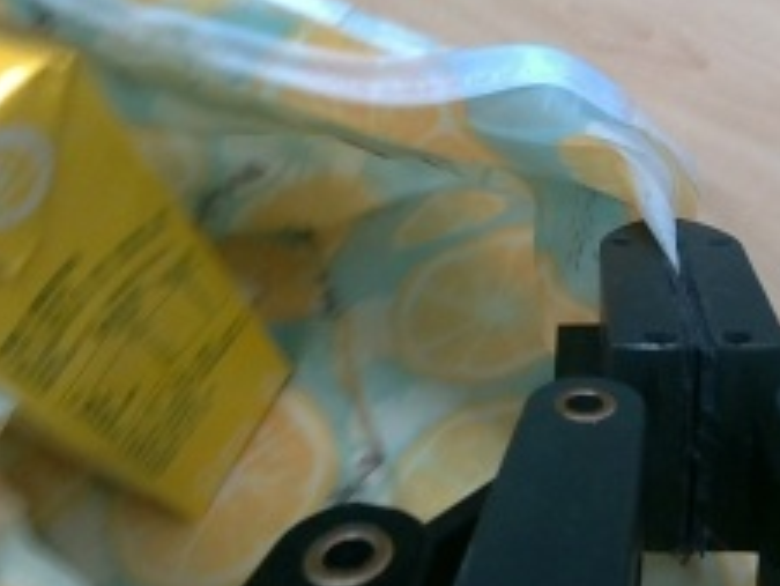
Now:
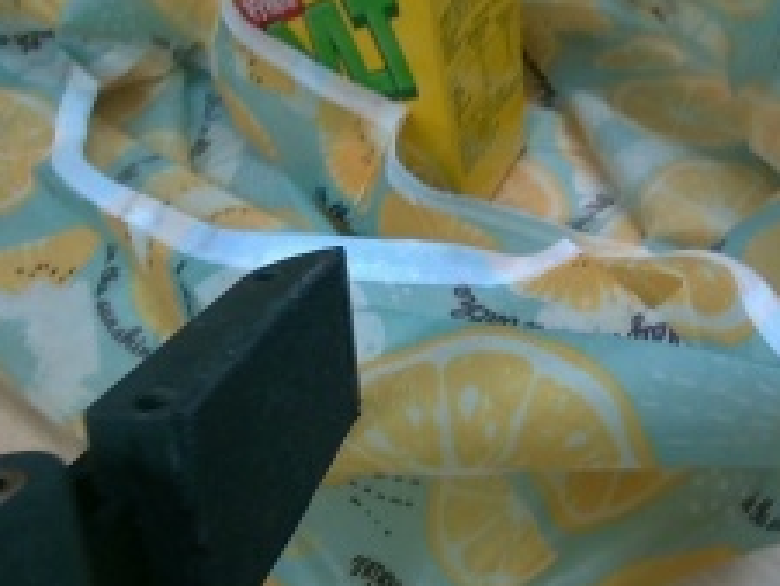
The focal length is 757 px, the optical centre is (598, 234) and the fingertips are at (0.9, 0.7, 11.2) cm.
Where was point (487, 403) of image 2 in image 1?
out of view
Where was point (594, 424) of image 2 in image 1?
out of view
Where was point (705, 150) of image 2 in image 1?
[501, 382]
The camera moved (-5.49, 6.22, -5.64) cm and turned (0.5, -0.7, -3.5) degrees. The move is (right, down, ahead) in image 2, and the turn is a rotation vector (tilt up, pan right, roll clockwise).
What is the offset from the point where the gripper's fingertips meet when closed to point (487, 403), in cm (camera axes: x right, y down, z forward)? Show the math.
Same point in image 1: out of view, so can't triangulate
Depth: about 12.8 cm
Right of the camera = (x - centre x) * depth / focal length = (487 - 598) * 12.8 / 757 = -1.9 cm
Down from the camera = (y - centre y) * depth / focal length = (403 - 234) * 12.8 / 757 = 2.9 cm
From the fingertips = (right, down, depth) - fingertips = (-1.9, 2.9, 12.8) - (0.9, 0.7, 11.2) = (-2.8, 2.2, 1.6) cm
Between the fingers? no
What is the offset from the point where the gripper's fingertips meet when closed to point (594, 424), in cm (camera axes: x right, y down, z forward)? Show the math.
Same point in image 1: out of view, so can't triangulate
Depth: about 12.6 cm
Right of the camera = (x - centre x) * depth / focal length = (594 - 598) * 12.6 / 757 = -0.1 cm
Down from the camera = (y - centre y) * depth / focal length = (424 - 234) * 12.6 / 757 = 3.2 cm
From the fingertips = (right, down, depth) - fingertips = (-0.1, 3.2, 12.6) - (0.9, 0.7, 11.2) = (-1.0, 2.5, 1.4) cm
Between the fingers? no
